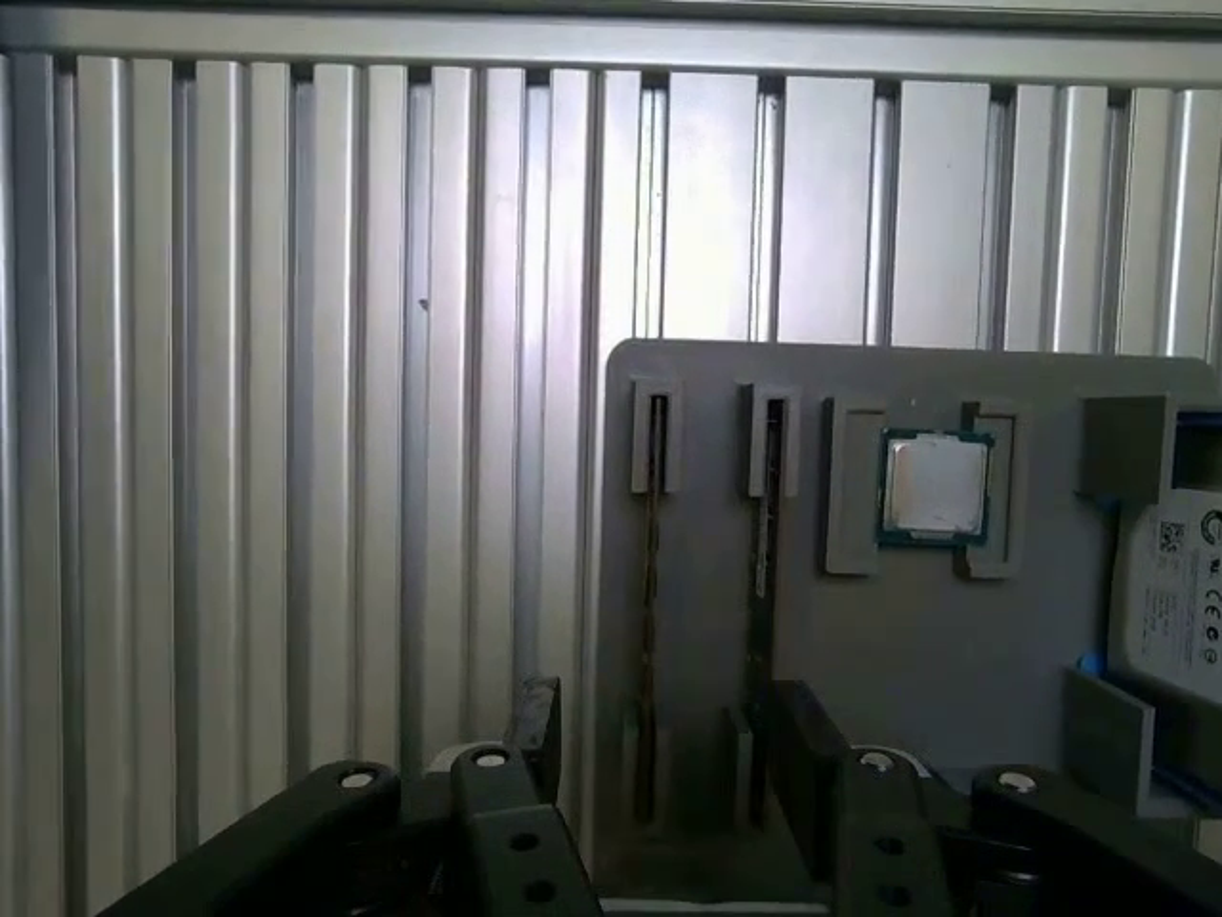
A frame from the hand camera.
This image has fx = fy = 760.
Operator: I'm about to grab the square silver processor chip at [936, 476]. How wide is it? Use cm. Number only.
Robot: 3.3
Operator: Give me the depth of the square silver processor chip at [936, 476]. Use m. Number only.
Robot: 0.240
